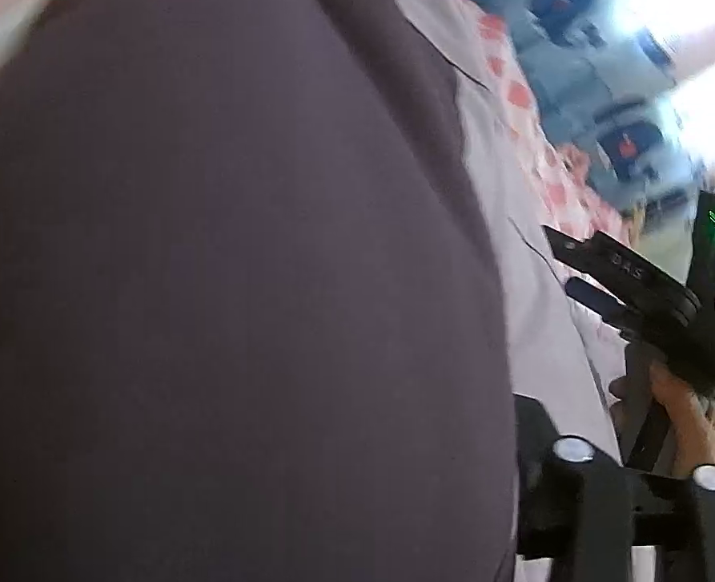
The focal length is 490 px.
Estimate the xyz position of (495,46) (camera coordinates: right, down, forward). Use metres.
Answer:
(0.304, -0.520, 0.950)

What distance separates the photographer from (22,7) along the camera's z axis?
0.11m

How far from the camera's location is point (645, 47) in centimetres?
112.3

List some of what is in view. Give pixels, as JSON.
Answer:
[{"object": "dark purple panel", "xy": [187, 268]}]

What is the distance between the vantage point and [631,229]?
5.010 ft

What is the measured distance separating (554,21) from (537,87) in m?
0.22

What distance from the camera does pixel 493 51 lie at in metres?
0.93

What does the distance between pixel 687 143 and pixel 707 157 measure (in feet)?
0.41

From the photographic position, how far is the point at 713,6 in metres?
0.98

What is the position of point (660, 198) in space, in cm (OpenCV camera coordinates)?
(112.2, -30.7, 156.2)

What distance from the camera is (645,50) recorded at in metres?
1.13

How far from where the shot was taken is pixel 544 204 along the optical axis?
923 mm

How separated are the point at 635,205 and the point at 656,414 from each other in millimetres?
1567

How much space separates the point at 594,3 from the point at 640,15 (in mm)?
157

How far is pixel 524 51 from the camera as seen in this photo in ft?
3.92

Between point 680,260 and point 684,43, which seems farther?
point 680,260

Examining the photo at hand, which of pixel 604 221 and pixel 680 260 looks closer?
pixel 604 221
